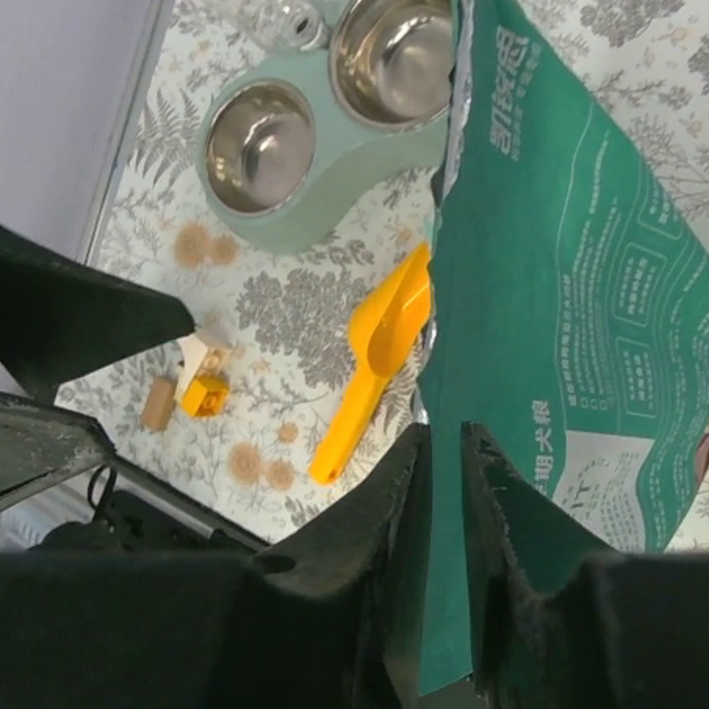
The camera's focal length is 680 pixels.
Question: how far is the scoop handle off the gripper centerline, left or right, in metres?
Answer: 0.066 meters left

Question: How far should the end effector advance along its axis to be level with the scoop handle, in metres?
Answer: 0.246 meters

